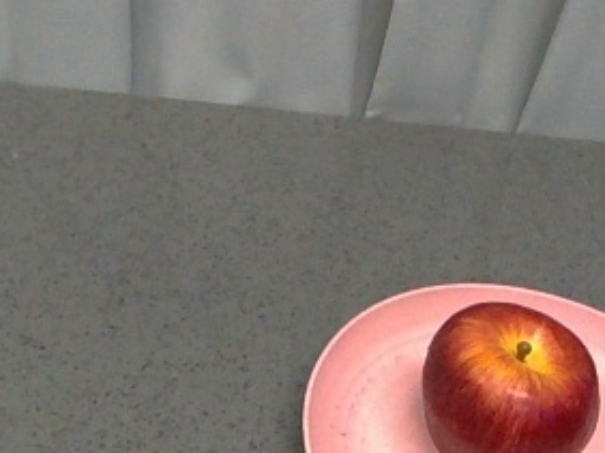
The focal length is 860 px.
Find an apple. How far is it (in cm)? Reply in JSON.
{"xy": [507, 385], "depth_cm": 37.6}
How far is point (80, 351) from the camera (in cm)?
48.4
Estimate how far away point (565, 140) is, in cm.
71.3
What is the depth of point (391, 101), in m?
0.71
